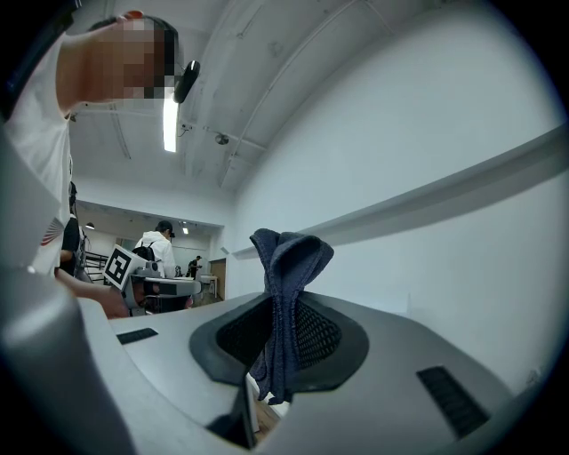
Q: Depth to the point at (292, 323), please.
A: 8.3cm from the camera.
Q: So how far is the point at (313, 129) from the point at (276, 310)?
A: About 153.4cm, straight-line.
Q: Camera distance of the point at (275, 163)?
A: That's 175.9cm.
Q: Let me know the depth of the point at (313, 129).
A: Its depth is about 117.8cm.
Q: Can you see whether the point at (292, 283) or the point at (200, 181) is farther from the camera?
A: Farther: the point at (200, 181)
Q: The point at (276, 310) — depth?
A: I'd say 8.8cm.
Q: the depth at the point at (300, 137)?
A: Depth: 135.5cm.
